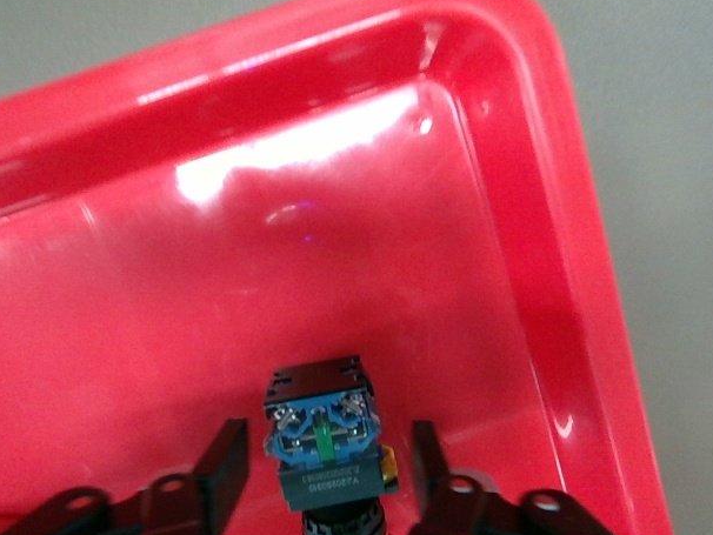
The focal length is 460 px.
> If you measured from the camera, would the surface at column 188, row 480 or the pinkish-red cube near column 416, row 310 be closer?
I can't tell, because I don't see any pinkish-red cube.
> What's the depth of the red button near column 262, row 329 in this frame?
I don't see a red button.
